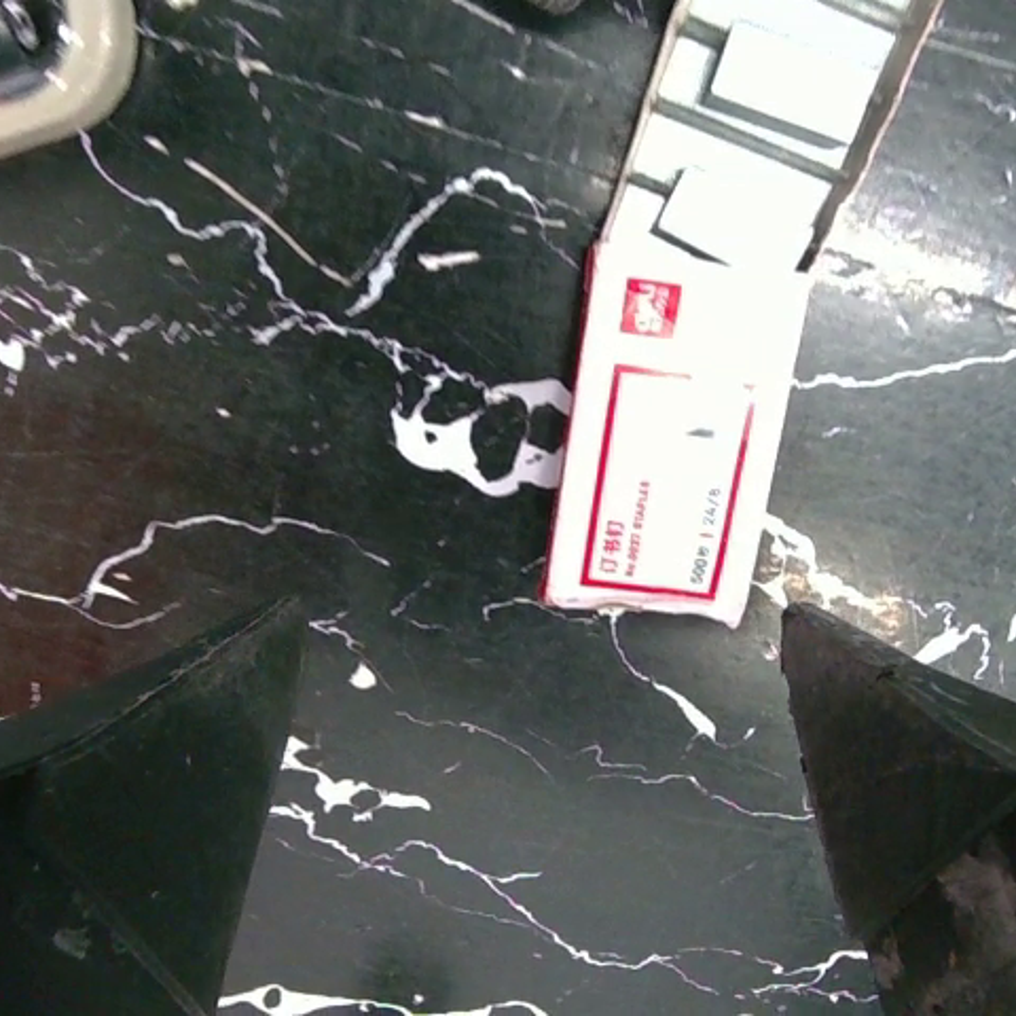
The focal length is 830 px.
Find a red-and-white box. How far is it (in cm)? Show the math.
Location: (688, 339)
Edge pixels: (644, 607), (701, 263)
Size in pixels = √((701 - 644)² + (607 - 263)²) = 349 px
Physical size ≈ 6.5 cm
Depth = focal length × physical size / size in pixels = 830 × 6.5 / 349 = 15.5 cm
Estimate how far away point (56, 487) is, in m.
0.171
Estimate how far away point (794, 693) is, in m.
0.142
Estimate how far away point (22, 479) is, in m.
0.171
